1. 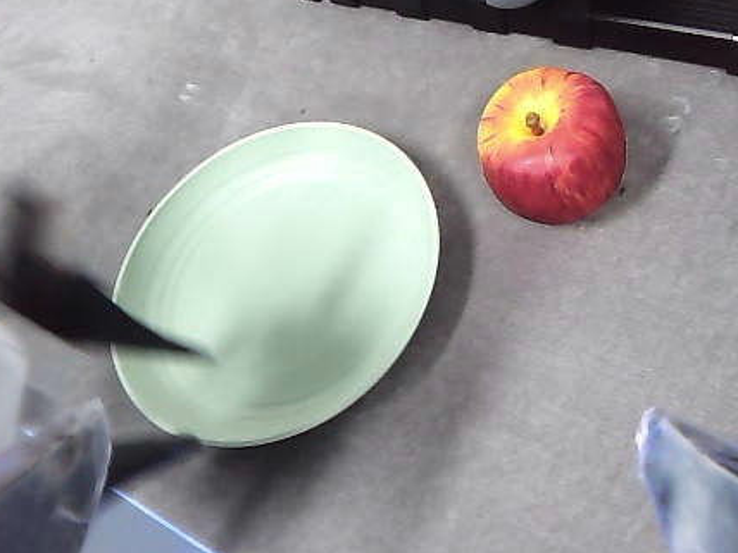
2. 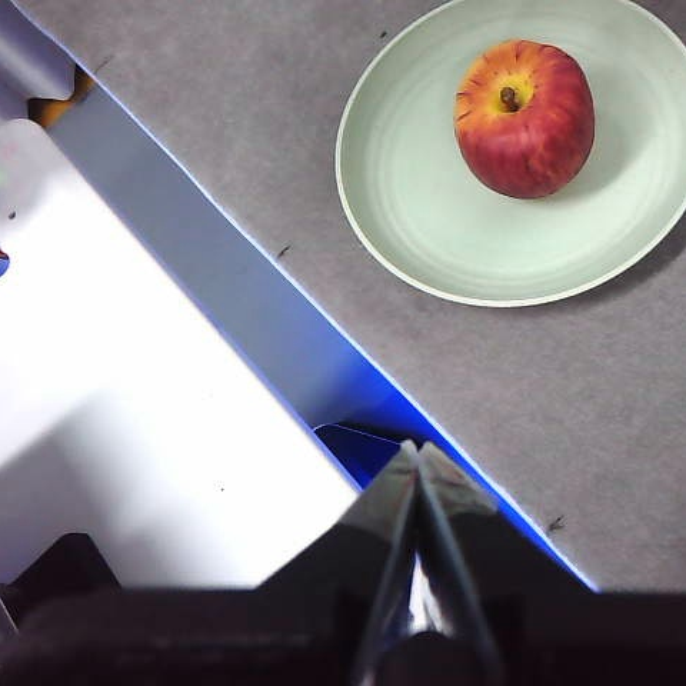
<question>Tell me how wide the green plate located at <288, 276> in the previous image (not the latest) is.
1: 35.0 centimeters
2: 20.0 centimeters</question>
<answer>2</answer>
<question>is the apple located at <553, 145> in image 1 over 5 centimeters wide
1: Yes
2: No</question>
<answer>1</answer>
